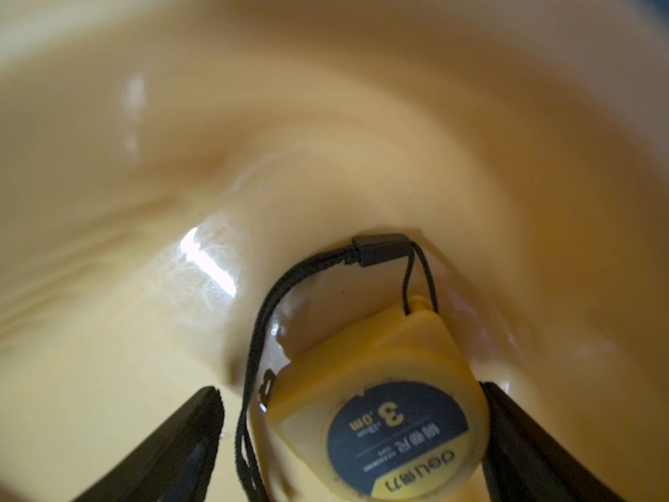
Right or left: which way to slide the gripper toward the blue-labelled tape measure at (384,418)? right
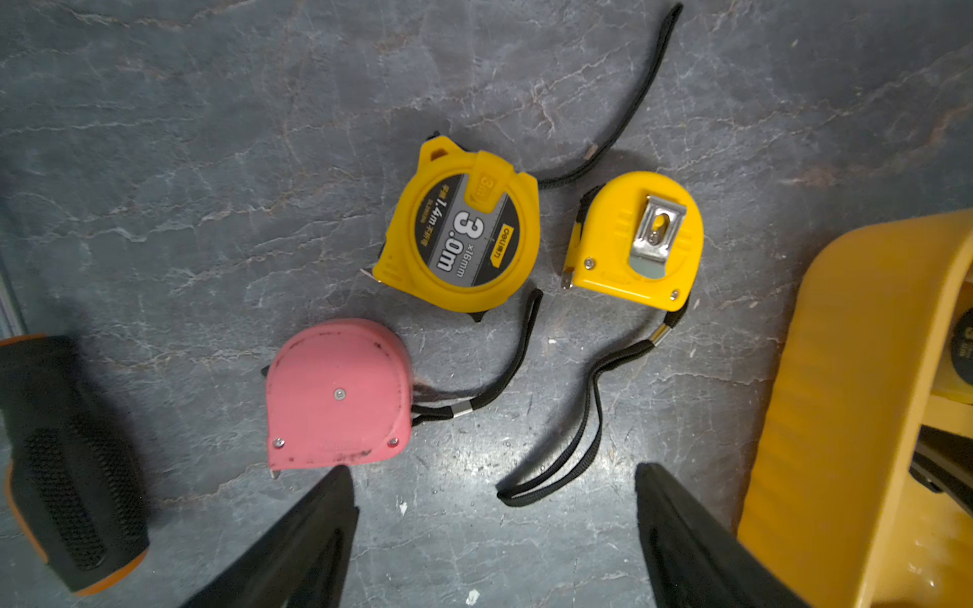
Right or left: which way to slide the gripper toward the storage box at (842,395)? right
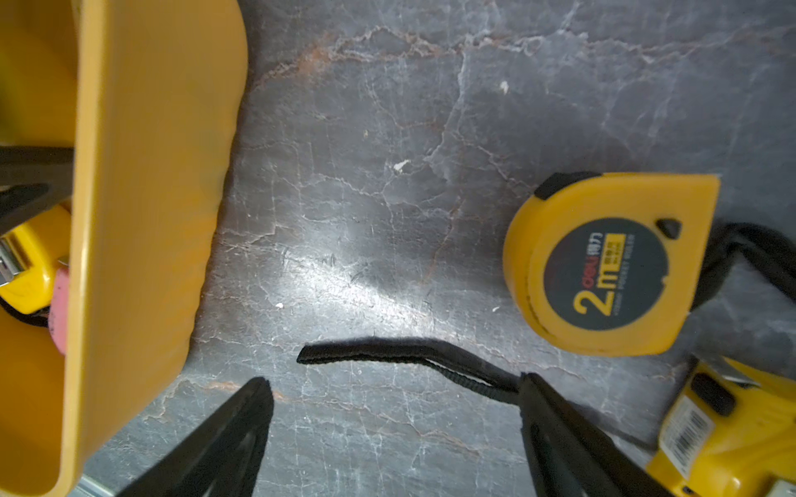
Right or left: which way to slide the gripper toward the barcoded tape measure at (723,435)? right
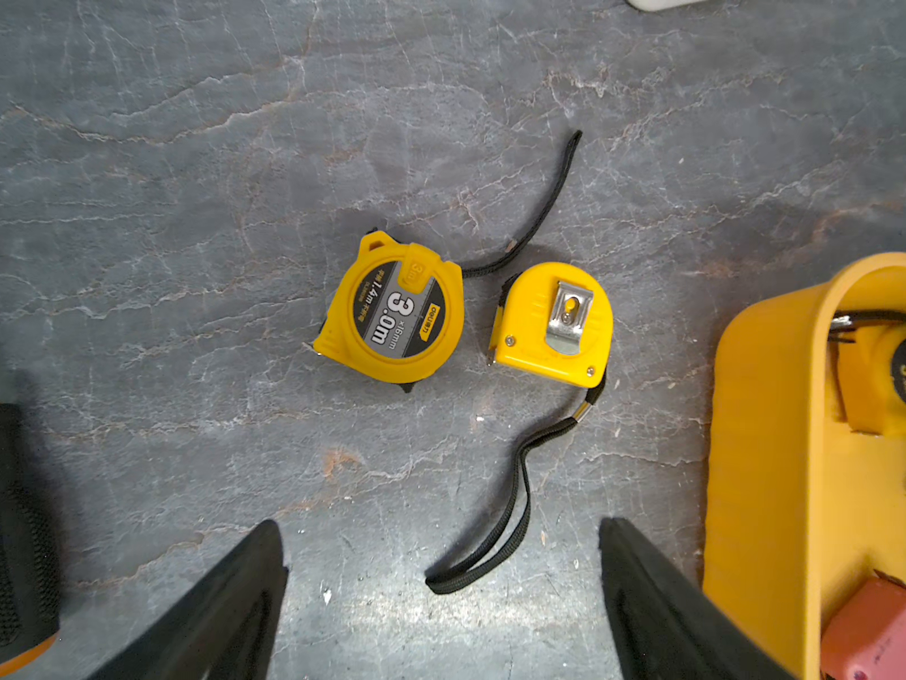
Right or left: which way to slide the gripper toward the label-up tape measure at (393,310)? left
